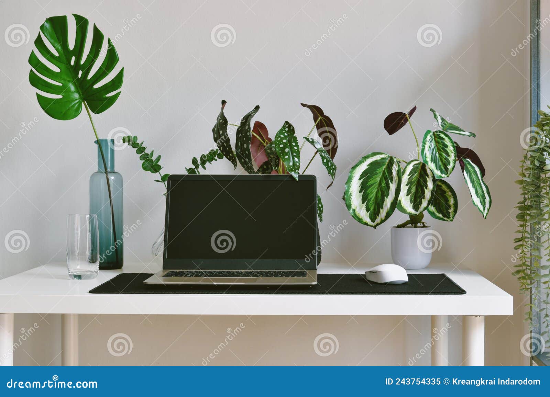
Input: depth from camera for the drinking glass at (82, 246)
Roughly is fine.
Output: Around 131 centimetres
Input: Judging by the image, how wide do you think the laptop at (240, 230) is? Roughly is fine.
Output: Around 33 centimetres
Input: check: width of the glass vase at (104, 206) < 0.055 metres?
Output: No
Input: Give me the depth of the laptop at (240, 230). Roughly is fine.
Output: Around 139 centimetres
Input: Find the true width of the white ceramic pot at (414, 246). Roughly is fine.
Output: Around 11 centimetres
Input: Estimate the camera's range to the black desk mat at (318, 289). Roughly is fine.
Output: Around 124 centimetres
